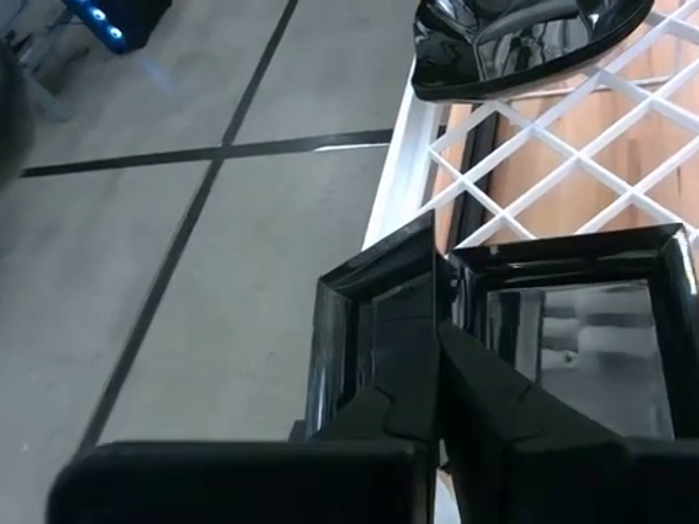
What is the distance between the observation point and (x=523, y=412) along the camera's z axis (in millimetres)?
63

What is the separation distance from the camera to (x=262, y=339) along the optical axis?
1423mm

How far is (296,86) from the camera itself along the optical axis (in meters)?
2.04

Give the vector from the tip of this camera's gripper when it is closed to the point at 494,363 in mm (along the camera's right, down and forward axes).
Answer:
(5, -2, -27)

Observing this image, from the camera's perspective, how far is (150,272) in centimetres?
179.7

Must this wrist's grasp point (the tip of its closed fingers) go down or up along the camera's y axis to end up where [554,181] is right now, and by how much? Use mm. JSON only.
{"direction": "up", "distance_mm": 51}

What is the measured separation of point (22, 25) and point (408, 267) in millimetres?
3508

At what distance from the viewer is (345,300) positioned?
0.14 m

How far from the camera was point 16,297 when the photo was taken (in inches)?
81.59

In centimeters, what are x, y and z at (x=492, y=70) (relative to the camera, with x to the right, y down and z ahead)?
(5.5, -7.3, 17.5)

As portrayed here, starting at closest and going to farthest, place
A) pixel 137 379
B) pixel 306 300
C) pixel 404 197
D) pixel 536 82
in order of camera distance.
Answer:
1. pixel 536 82
2. pixel 404 197
3. pixel 306 300
4. pixel 137 379

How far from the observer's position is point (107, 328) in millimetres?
1740

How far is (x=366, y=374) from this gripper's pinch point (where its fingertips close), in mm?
25

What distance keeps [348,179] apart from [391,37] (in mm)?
743

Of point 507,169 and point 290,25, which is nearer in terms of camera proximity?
point 507,169

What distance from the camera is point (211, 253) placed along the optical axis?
1.71 m

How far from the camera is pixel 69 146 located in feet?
8.50

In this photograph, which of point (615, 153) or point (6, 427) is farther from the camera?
point (6, 427)

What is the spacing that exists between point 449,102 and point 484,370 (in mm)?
137

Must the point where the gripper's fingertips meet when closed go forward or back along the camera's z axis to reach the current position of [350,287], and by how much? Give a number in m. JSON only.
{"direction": "forward", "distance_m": 0.028}

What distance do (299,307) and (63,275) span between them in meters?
1.17

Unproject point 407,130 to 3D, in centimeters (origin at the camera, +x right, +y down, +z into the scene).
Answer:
(2.5, -5.7, 20.4)

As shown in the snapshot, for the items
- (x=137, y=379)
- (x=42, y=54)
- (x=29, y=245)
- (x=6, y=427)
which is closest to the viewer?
(x=137, y=379)

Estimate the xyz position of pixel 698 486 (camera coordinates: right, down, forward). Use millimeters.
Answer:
(27, 17, 33)

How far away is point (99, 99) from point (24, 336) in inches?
56.66

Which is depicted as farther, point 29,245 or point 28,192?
point 28,192

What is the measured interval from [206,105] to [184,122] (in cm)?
12.9
